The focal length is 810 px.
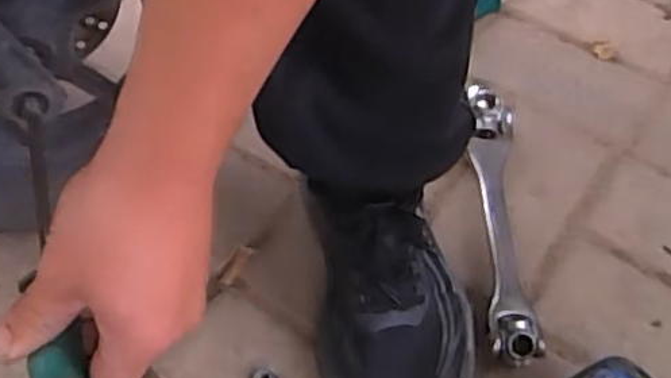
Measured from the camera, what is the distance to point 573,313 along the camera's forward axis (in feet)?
2.00

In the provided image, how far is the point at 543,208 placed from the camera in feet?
2.19

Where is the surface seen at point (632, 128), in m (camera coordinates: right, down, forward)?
(0.254, -0.052, 0.698)

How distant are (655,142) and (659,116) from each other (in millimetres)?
33

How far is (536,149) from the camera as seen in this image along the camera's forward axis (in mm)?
702

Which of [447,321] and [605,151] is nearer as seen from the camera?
[447,321]

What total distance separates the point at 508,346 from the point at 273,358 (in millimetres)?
167

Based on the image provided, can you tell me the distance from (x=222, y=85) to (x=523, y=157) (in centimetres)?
45.5

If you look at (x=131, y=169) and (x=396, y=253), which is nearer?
(x=131, y=169)

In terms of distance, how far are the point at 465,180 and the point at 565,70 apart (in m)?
0.17

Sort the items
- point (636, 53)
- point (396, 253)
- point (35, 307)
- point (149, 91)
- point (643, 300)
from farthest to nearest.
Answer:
point (636, 53)
point (643, 300)
point (396, 253)
point (35, 307)
point (149, 91)

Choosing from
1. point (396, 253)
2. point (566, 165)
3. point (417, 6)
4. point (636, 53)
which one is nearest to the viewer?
point (417, 6)

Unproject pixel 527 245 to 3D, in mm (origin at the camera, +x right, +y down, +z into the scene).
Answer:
(153, 45, 652)

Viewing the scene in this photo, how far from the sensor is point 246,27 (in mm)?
268

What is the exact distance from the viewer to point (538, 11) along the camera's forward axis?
0.79 metres

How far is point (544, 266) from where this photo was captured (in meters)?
0.64

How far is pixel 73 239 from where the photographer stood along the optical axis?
0.32 meters

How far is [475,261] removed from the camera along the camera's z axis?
0.64 meters

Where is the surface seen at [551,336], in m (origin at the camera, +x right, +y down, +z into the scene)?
(0.157, 0.107, 0.594)

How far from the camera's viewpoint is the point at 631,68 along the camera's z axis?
760 millimetres

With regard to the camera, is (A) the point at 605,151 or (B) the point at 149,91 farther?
(A) the point at 605,151

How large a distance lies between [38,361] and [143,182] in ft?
0.33

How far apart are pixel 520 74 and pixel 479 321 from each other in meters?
0.27
